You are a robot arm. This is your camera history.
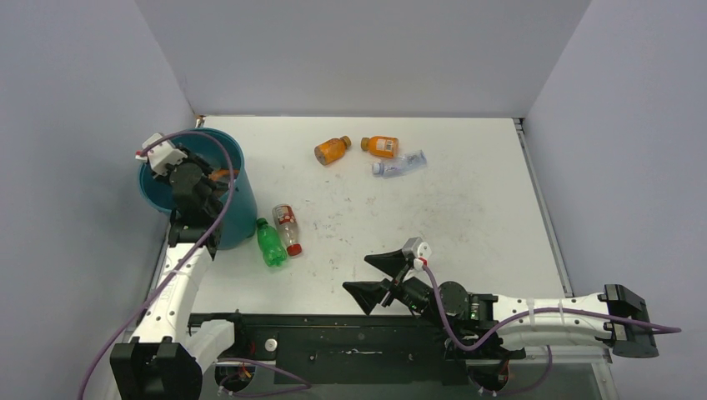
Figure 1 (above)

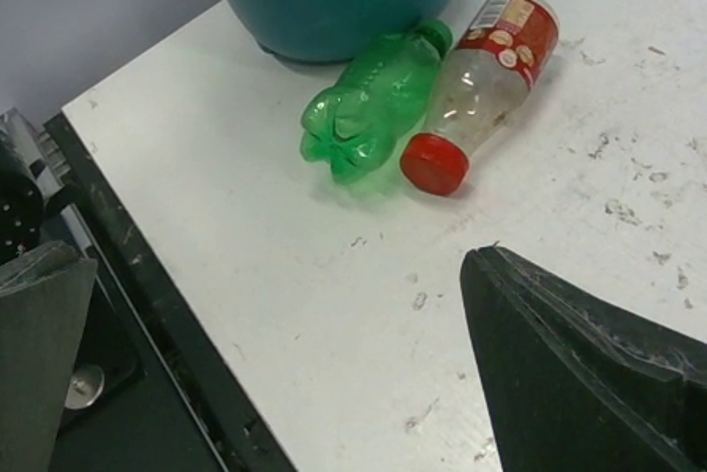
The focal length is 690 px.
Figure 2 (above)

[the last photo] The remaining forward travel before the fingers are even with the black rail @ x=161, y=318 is 14 centimetres.
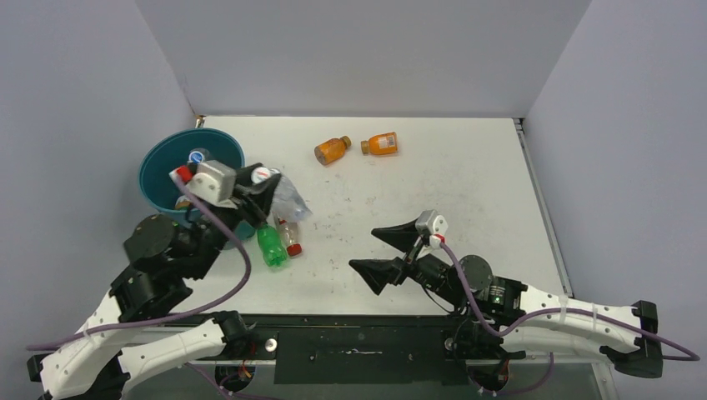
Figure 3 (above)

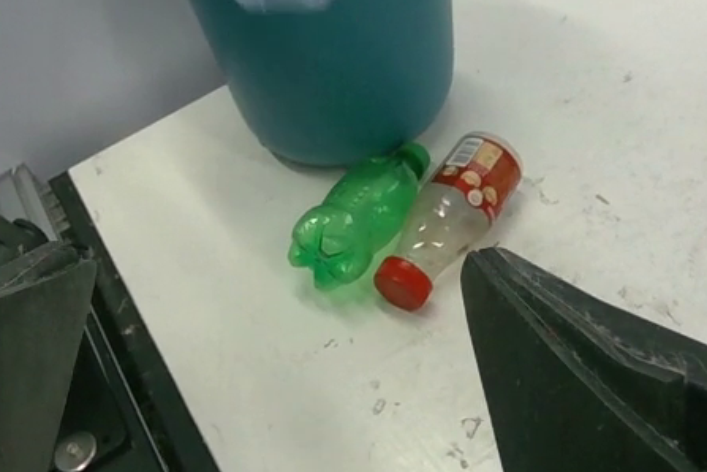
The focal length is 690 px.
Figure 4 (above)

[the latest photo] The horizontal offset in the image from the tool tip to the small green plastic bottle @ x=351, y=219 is 5 centimetres to the right.
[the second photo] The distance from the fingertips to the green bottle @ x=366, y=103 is 29 centimetres.
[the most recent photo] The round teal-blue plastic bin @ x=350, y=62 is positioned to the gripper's right.
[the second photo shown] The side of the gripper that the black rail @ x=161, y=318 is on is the left.
